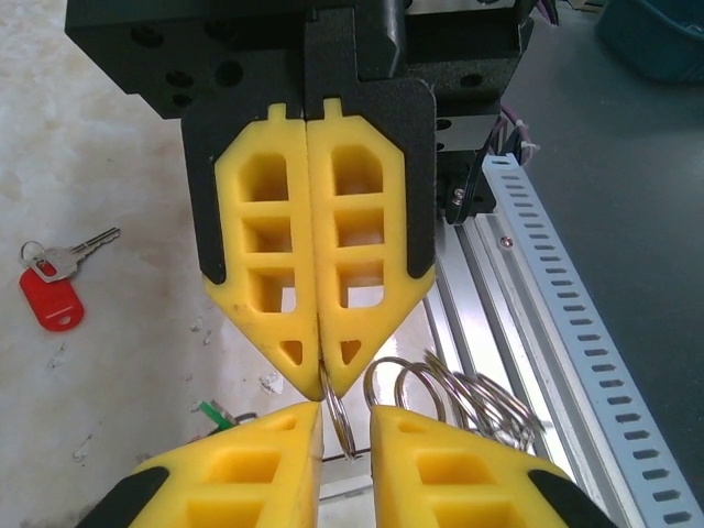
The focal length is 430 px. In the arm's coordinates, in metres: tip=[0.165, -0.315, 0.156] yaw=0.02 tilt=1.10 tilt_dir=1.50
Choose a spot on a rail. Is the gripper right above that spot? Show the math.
Rail: pixel (550, 297)
Spot straight below the gripper: (295, 514)
Gap right in the image: about 0.174 m
Gap up in the image: about 0.142 m
Image right, in the arm's axes = (cos(yaw), sin(yaw)) = (cos(0.02), sin(0.02)) = (1.000, 0.020)
Image up, in the arm's axes = (-sin(yaw), cos(yaw)) = (-0.020, 1.000)
Move = gap right * image right + gap up * image up = 0.174 * (1.000, 0.020) + 0.142 * (-0.020, 1.000) = (0.171, 0.145) m
Goal = tip + move = (0.165, -0.315) + (0.171, 0.145) = (0.336, -0.170) m
Distance to move = sqrt(0.171^2 + 0.145^2) = 0.224 m
Lined up (within 0.02 m)? 0.224 >= 0.02, so no
